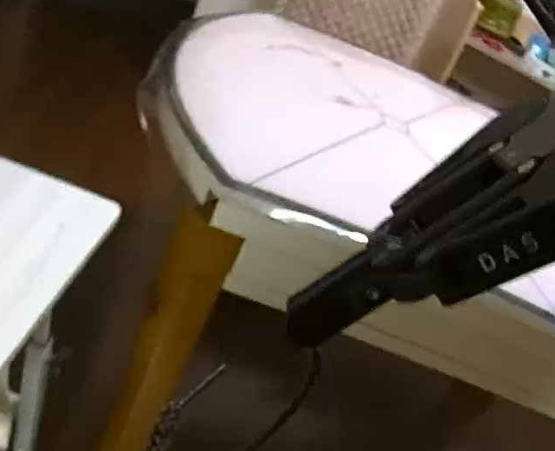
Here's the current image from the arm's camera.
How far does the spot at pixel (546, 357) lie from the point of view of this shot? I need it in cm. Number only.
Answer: 77.2
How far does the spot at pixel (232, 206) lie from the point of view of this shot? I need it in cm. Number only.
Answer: 70.4
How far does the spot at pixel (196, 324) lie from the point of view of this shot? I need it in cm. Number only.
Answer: 84.4
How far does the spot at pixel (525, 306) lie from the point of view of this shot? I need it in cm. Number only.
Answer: 73.6
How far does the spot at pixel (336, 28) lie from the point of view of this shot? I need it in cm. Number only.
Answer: 174.2
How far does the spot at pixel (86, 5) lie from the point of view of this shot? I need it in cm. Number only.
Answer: 293.7
